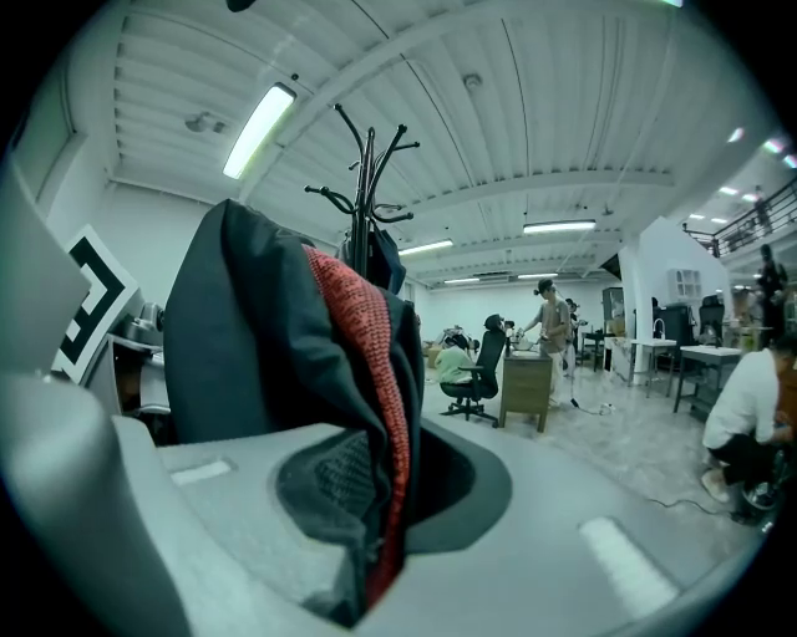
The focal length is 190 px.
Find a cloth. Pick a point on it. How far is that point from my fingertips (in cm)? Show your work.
Where the fingertips would meet: pixel (388, 405), depth ≈ 10.7 cm
Cloth: pixel (450, 358), depth ≈ 200.8 cm
Forward = object depth - fingertip depth = 200.8 - 10.7 = 190.1 cm
Right of the fingertips ≈ 56.3 cm
Down from the fingertips ≈ 41.2 cm
Total distance = √(forward² + right² + down²) = √(190.1² + 56.3² + 41.2²) = 202.5 cm
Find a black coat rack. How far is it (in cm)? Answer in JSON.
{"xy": [364, 209], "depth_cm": 44.9}
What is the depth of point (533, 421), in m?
1.65
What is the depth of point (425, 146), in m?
1.55
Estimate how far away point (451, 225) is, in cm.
314.8
